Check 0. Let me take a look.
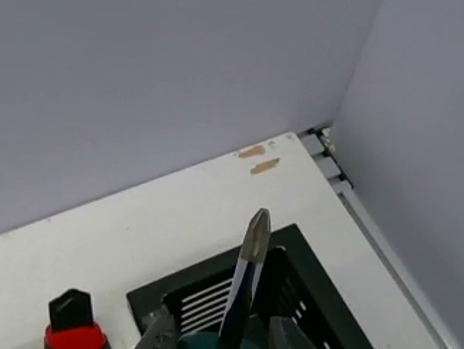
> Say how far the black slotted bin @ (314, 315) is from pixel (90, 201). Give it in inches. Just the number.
9.3
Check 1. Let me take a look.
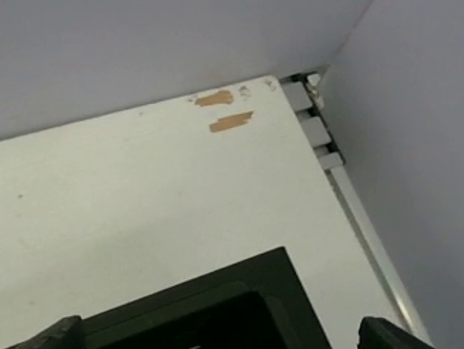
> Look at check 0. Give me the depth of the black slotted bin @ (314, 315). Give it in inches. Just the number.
12.1
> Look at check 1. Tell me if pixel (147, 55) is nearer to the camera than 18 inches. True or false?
true
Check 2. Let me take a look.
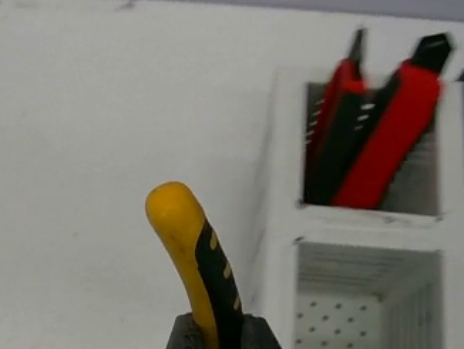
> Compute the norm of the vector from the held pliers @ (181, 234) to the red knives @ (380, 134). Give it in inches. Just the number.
8.8
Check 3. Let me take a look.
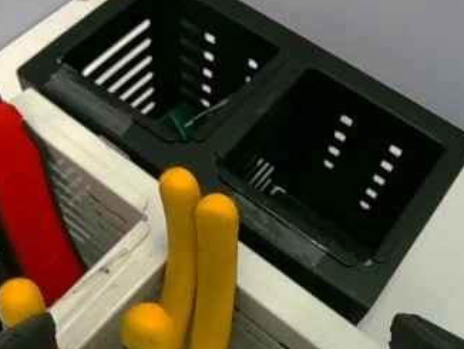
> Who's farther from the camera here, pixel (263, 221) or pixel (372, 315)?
pixel (372, 315)
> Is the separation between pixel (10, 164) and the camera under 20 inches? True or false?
true
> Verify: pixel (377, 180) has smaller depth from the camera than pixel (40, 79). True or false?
false
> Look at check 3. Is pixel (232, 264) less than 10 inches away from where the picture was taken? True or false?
true
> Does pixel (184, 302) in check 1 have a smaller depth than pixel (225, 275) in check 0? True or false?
true
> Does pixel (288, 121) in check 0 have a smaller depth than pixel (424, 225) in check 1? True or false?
false
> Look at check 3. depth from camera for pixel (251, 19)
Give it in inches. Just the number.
11.4
